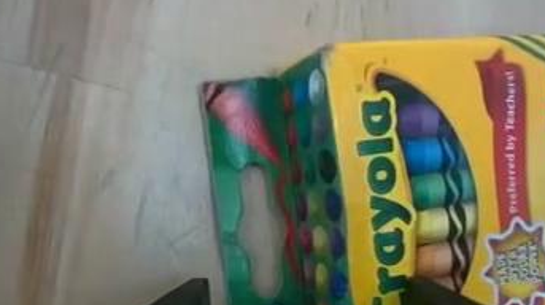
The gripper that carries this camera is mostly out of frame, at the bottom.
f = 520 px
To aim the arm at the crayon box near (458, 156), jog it 2.9 centimeters right and 3.0 centimeters up.
